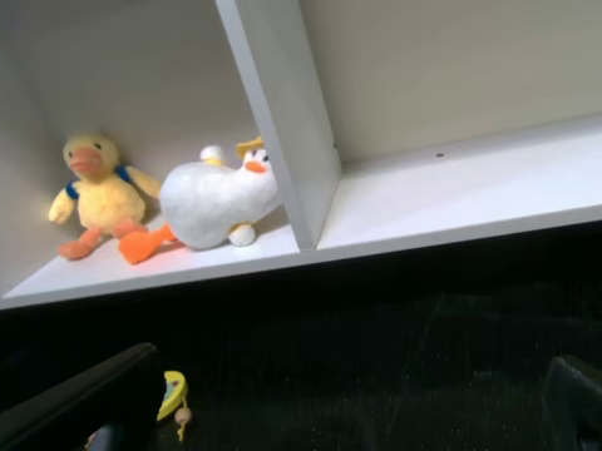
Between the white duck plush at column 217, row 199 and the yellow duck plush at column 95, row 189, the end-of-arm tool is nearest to the white duck plush.
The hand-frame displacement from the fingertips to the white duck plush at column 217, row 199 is 12.2 cm left, 6.6 cm down and 23.6 cm forward.
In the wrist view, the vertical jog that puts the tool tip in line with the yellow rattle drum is 20.0 cm down.
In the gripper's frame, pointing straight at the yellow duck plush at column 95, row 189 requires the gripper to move down.
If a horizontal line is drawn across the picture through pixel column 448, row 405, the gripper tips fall above it.
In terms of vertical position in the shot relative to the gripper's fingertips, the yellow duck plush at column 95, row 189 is further up.
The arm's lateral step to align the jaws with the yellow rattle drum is 15.1 cm left.
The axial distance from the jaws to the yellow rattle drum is 15.0 cm.
